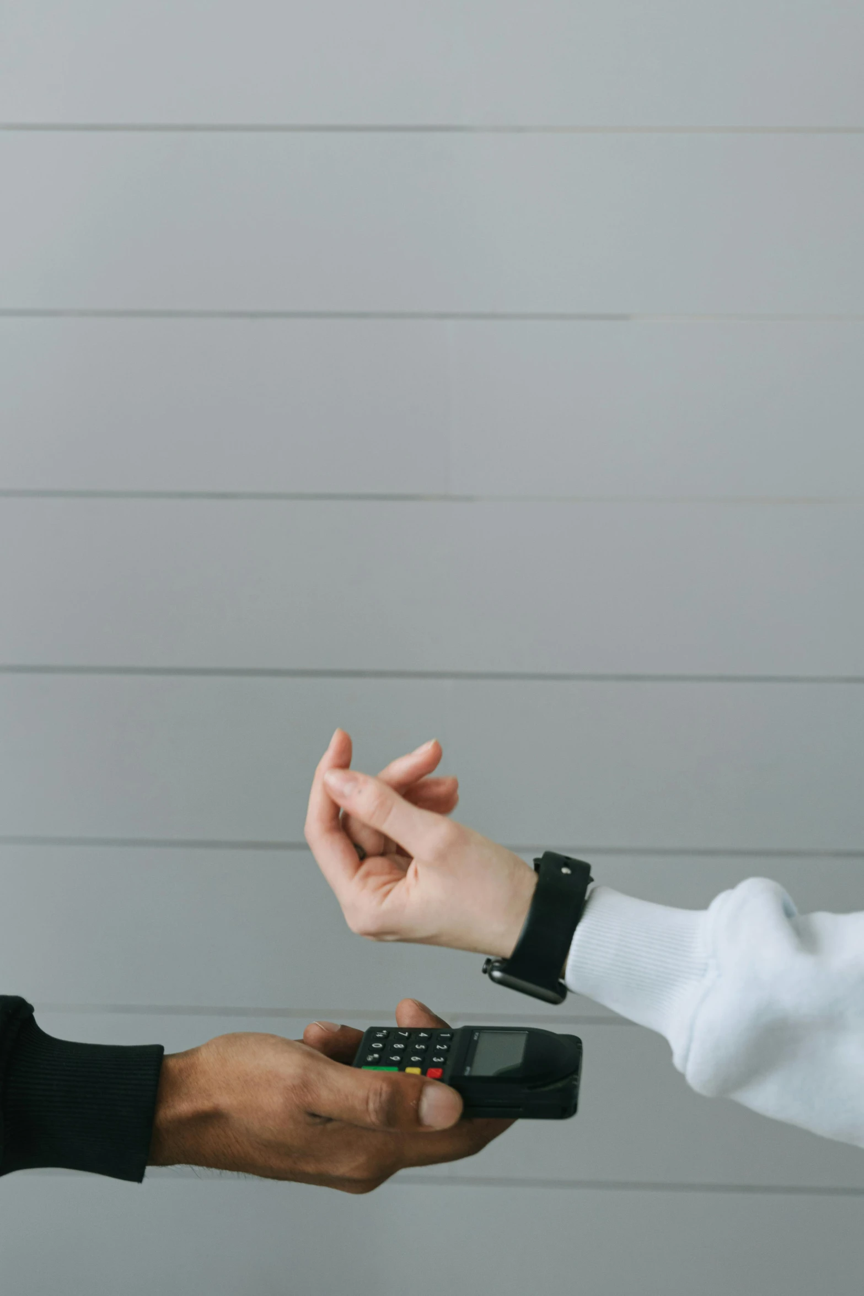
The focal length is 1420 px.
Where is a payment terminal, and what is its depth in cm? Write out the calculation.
Pixel: (486, 1065)
Edge pixels: (361, 1042), (577, 1084)
Span in the image = √((577 - 361)² + (1084 - 1042)²) = 220 px
Real span ≈ 11.9 cm
Depth = focal length × real span / span in the image = 1420 × 11.9 / 220 = 76.8 cm
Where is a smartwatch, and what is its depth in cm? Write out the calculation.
Pixel: (546, 929)
Edge pixels: (524, 993), (570, 858)
Span in the image = √((570 - 524)² + (993 - 858)²) = 143 px
Real span ≈ 7.2 cm
Depth = focal length × real span / span in the image = 1420 × 7.2 / 143 = 71.5 cm
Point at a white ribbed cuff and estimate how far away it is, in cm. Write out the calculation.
Pixel: (642, 962)
Edge pixels: (587, 903), (692, 1019)
Span in the image = √((692 - 587)² + (1019 - 903)²) = 156 px
Real span ≈ 7.7 cm
Depth = focal length × real span / span in the image = 1420 × 7.7 / 156 = 70.1 cm
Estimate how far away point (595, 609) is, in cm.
107.3
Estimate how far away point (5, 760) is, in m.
1.105
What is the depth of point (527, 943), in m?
0.713
